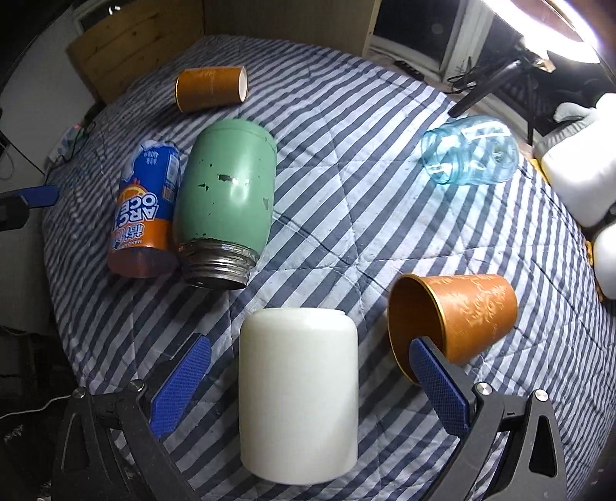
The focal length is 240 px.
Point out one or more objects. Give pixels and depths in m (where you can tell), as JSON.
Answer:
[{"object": "blue glass jar", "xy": [472, 150]}, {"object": "white cup", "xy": [298, 393], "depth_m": 0.103}, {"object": "patterned orange cup", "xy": [454, 320], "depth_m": 0.103}, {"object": "striped bedspread", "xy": [347, 162], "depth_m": 0.211}, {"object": "orange-blue bottle", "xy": [144, 208], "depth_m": 0.146}, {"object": "green flask", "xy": [227, 200], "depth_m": 0.133}]

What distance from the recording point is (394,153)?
0.699 feet

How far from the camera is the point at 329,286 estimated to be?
177mm

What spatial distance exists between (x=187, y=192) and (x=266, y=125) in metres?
0.150

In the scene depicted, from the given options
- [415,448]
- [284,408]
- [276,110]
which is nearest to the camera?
[284,408]

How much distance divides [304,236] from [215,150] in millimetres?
96

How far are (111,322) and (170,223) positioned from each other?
0.127m

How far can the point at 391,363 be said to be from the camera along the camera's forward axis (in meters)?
0.158

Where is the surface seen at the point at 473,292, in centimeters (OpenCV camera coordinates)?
(9.6, 1.5, 11.5)

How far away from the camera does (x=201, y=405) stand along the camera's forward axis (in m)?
0.151

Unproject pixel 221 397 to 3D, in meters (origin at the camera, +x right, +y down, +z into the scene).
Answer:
(-0.068, 0.100, 0.154)

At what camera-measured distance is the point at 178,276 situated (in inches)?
7.22

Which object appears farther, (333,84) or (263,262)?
(333,84)

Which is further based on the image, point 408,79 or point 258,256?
point 408,79

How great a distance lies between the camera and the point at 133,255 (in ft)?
0.461

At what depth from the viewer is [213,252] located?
0.133 metres

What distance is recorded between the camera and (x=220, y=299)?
177mm

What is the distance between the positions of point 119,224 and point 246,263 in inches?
4.24
